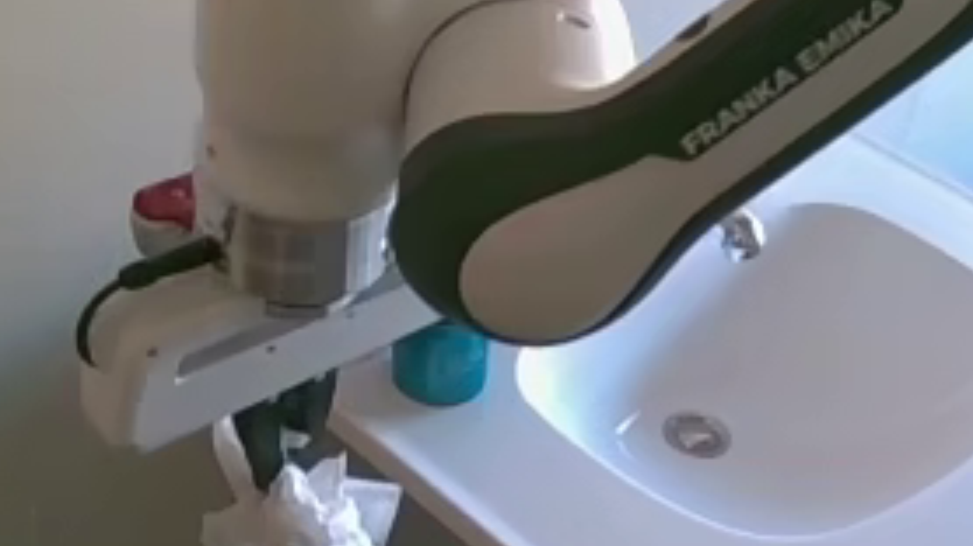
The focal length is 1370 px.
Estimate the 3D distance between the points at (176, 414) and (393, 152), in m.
0.159
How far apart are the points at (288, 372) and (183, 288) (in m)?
0.081
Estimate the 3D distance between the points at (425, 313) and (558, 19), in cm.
21.3
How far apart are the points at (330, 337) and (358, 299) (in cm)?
2.3
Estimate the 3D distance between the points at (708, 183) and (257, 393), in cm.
27.2
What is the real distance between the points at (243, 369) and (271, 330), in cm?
2.2
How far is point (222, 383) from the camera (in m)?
0.631
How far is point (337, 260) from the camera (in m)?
0.589
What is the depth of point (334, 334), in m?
0.666
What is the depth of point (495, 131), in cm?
47.8
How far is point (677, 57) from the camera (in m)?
0.465
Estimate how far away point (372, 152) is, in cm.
56.1
